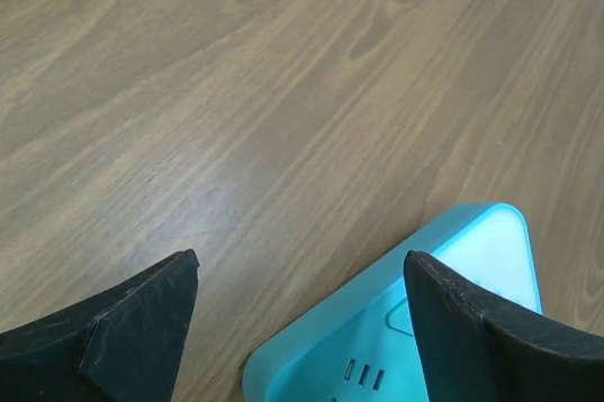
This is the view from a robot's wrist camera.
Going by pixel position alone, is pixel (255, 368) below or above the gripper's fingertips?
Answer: Below.
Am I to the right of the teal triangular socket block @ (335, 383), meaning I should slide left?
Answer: Nope.
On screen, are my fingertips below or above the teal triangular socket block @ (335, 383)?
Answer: Above.
